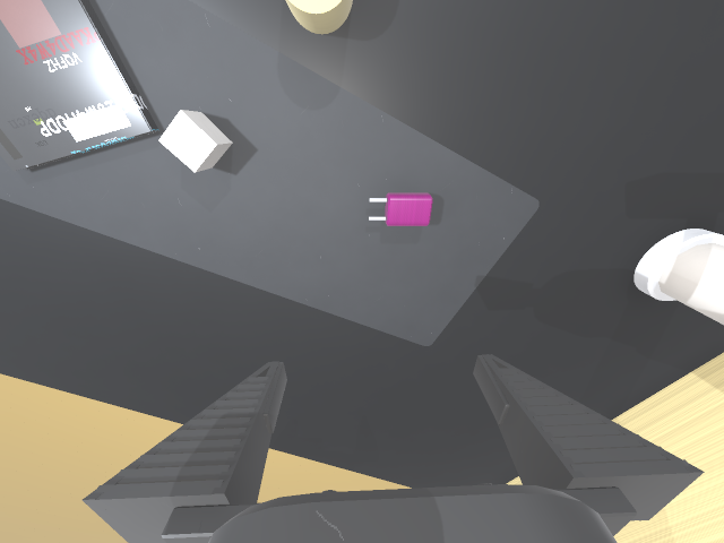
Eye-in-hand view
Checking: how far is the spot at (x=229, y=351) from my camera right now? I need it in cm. around 36.6 centimetres
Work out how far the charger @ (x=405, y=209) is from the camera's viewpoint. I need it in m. around 0.258 metres
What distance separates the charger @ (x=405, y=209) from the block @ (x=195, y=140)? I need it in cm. around 18.9 centimetres
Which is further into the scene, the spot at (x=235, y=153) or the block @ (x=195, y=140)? the spot at (x=235, y=153)
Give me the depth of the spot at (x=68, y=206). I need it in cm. around 26.6 centimetres
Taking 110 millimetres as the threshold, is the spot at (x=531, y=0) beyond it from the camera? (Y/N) Y
